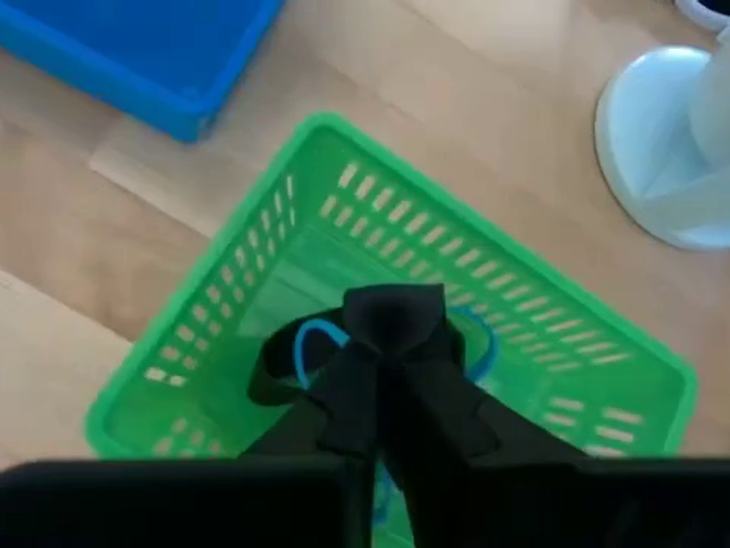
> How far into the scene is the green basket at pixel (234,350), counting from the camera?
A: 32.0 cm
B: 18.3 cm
B
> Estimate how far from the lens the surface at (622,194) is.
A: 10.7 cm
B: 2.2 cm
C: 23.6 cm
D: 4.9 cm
C
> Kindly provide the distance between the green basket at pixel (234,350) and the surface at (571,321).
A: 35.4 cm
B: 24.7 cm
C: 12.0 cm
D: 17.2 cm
C
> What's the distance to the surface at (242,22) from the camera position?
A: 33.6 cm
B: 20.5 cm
B
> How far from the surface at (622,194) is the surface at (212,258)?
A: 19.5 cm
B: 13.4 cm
A
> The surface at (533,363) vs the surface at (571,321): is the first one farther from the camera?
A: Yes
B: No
A
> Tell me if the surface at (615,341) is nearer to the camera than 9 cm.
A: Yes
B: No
B
